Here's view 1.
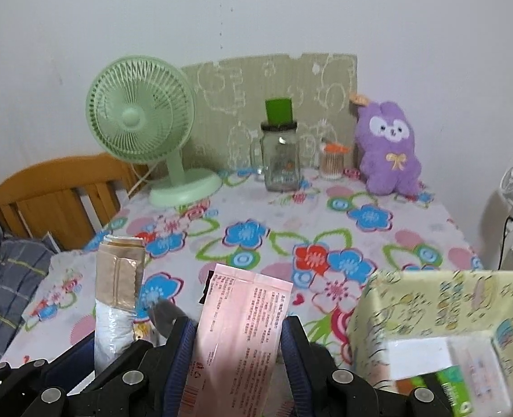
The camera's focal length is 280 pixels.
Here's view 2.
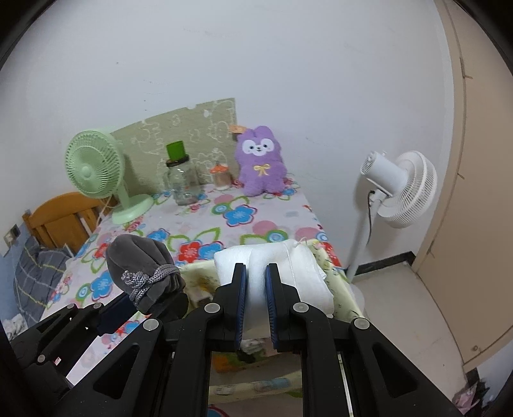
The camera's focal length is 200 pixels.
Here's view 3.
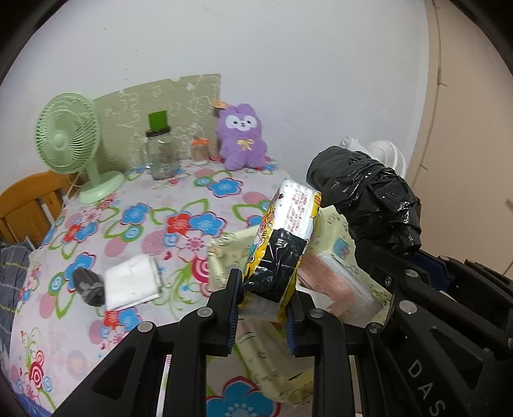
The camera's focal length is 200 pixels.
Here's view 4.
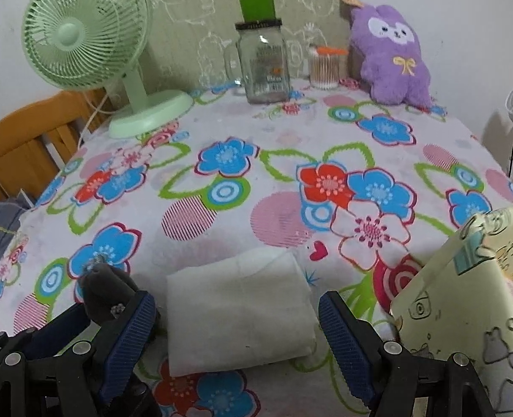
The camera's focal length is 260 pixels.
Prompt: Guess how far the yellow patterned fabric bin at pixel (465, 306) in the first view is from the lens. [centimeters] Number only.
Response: 20.1

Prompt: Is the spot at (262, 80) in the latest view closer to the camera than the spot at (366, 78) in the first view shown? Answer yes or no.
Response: yes

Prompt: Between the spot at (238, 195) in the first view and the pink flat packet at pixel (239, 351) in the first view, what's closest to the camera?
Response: pink flat packet at pixel (239, 351) in the first view

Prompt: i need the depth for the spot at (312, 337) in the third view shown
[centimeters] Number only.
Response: 6.8

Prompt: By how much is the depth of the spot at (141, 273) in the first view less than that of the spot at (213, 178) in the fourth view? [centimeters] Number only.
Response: 15.2

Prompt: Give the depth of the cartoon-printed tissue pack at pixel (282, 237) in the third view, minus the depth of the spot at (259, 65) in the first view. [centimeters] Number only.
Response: -49.2

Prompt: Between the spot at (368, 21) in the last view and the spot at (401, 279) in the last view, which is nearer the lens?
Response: spot at (401, 279) in the last view

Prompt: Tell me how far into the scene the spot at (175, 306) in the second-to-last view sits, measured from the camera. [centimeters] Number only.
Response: 22.9

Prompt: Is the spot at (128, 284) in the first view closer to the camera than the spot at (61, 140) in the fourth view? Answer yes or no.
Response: yes

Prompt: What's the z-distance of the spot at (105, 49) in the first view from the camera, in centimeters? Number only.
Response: 57.8

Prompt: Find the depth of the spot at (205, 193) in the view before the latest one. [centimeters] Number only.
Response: 44.4

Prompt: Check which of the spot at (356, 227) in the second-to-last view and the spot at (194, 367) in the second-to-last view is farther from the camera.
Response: spot at (356, 227) in the second-to-last view

